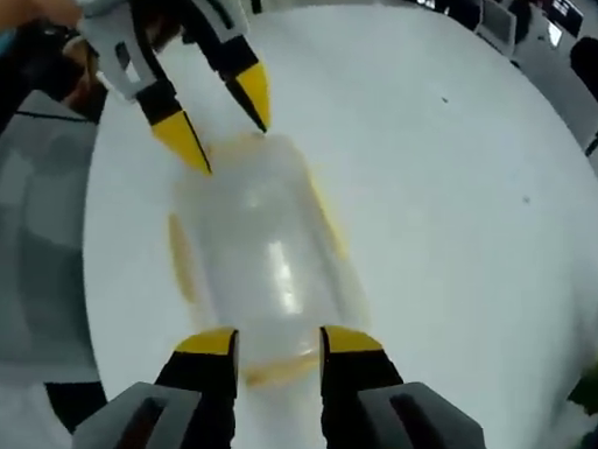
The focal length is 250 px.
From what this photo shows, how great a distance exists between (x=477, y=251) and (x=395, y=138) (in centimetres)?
17.3

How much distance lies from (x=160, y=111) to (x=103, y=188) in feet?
0.790

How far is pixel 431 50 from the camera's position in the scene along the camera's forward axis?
0.415 metres

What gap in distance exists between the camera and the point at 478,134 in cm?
30.1

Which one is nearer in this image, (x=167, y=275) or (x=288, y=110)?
(x=167, y=275)

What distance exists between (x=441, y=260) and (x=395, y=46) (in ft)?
1.520

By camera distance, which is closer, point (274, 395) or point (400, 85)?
point (274, 395)

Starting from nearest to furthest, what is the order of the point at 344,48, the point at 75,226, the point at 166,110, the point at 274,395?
the point at 166,110, the point at 274,395, the point at 75,226, the point at 344,48

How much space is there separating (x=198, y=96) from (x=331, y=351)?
38.2 cm

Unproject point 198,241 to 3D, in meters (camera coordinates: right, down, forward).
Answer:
(-0.100, 0.018, 0.232)

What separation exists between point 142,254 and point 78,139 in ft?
1.037

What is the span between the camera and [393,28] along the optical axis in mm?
456

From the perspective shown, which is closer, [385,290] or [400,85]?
[385,290]

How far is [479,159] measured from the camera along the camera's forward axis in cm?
28.1

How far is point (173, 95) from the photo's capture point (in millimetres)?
114

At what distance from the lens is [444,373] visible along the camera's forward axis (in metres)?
0.179

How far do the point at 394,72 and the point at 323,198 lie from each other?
29.9cm

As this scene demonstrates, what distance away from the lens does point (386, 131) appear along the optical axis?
0.957ft

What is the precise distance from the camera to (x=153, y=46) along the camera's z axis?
0.394ft

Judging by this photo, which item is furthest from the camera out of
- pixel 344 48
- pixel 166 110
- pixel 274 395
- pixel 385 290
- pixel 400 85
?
pixel 344 48

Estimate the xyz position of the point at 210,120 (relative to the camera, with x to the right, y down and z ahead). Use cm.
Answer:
(-11.9, -14.1, 29.8)

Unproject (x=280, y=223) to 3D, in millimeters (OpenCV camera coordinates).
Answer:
(-18, -1, 241)

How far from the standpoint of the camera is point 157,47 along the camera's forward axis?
0.399ft
